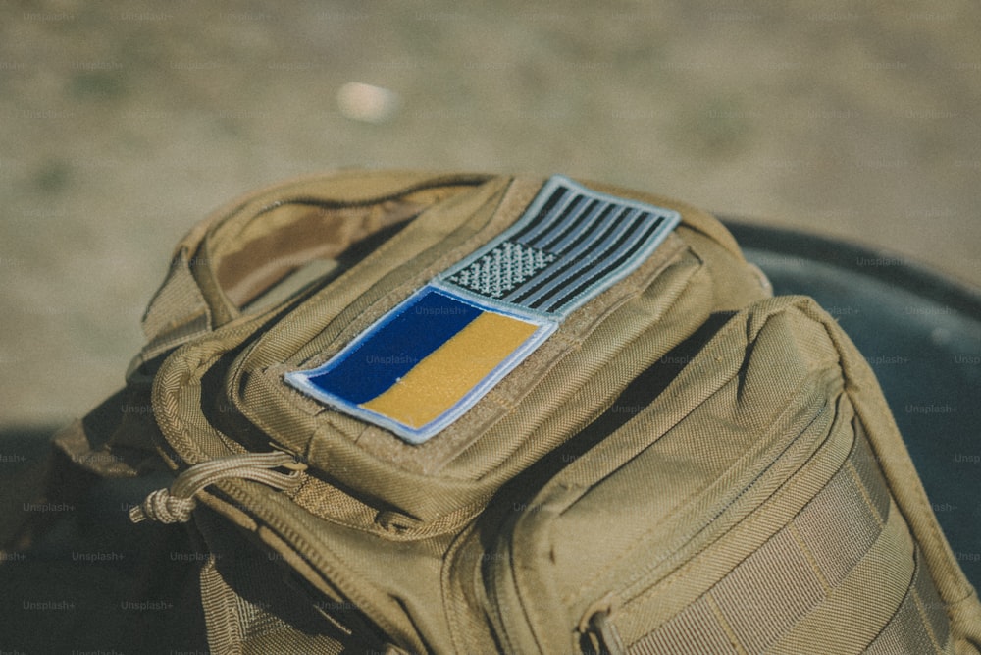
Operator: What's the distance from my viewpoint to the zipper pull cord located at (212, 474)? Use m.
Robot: 0.412 metres
